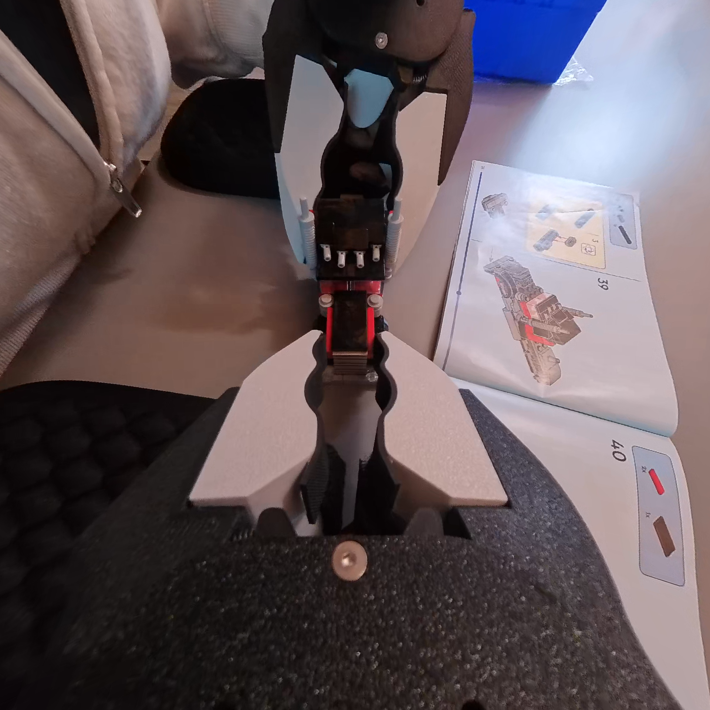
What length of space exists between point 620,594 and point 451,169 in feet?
0.914

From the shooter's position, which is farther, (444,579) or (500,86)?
(500,86)

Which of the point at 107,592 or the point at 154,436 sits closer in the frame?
the point at 107,592

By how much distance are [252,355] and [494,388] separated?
13.6 cm

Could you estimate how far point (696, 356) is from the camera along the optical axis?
17.5 centimetres

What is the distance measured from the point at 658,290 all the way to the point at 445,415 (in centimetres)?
21.3

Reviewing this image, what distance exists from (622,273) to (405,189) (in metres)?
0.161

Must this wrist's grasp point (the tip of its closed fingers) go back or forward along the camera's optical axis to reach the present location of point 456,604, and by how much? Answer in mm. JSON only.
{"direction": "back", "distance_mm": 99}

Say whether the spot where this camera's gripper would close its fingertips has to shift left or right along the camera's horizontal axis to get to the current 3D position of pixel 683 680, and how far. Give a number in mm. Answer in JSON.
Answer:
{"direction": "right", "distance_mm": 128}

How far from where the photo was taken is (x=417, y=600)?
4.6 cm

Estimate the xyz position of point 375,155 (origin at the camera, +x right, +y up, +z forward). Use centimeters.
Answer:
(1.4, 13.5, 20.2)

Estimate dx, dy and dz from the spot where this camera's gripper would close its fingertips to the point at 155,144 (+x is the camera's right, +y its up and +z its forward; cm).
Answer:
(-16.4, 16.7, 10.3)

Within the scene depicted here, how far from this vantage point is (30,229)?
0.446 feet

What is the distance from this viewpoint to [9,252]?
133mm

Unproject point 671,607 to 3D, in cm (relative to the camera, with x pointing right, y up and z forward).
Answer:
(13.2, -10.5, 12.4)

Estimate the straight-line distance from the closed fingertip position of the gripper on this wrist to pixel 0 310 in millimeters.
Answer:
178

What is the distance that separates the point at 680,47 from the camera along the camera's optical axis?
34.1 centimetres

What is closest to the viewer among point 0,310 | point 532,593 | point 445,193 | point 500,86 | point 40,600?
point 532,593

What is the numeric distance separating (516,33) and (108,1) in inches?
12.38

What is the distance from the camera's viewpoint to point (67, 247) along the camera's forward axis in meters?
0.177

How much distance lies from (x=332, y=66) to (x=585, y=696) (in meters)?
0.219

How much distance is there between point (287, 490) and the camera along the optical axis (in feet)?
0.219

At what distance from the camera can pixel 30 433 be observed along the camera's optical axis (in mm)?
128

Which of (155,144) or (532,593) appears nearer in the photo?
(532,593)

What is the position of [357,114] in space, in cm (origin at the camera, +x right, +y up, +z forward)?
(0.1, 14.3, 17.7)

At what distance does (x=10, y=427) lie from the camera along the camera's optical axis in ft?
0.421

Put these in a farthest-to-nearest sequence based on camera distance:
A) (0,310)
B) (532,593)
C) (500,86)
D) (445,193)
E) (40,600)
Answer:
1. (500,86)
2. (445,193)
3. (0,310)
4. (40,600)
5. (532,593)
